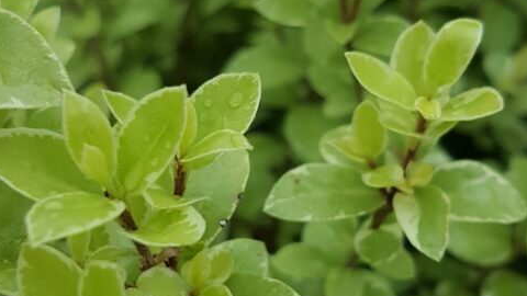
Prompt: how wide the rosette of leaves near column 405, row 147 is?
Response: 4.0 cm

Prompt: i need the depth for the rosette of leaves near column 405, row 147
Response: 21.4 cm

